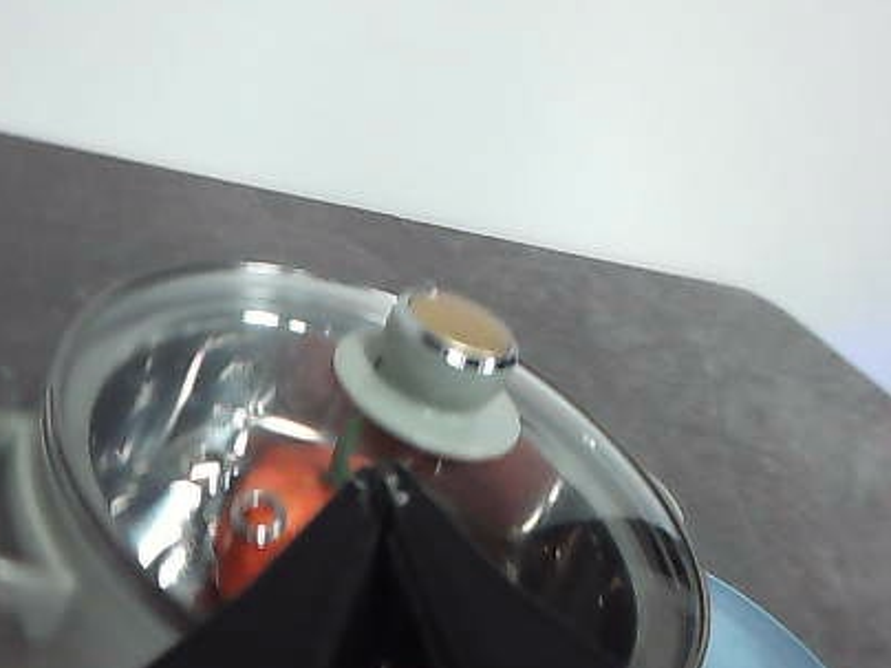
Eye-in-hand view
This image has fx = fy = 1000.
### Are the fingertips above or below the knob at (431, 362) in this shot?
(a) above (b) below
b

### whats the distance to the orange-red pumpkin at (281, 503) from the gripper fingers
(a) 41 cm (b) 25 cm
b

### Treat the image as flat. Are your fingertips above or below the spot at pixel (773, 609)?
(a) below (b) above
b

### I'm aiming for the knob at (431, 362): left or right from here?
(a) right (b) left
a

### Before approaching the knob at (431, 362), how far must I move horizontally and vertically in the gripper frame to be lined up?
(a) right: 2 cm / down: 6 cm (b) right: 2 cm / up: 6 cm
a

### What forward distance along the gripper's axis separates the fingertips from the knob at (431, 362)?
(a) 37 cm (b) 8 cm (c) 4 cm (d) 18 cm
d

